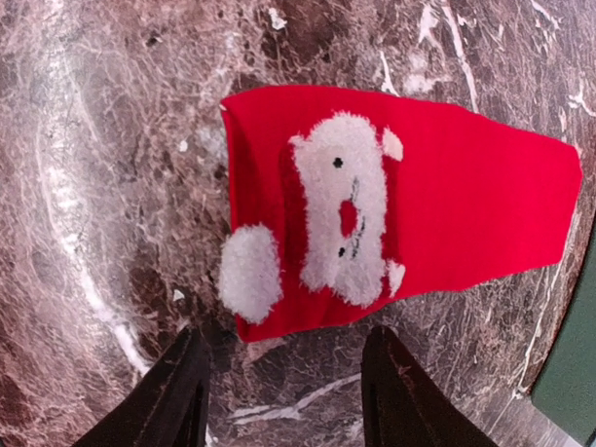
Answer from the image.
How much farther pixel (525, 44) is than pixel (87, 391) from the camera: 0.04 metres.
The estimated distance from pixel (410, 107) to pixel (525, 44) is 0.11 metres.
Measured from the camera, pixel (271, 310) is 0.10 metres away.
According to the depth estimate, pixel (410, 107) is 0.11 metres from the camera.
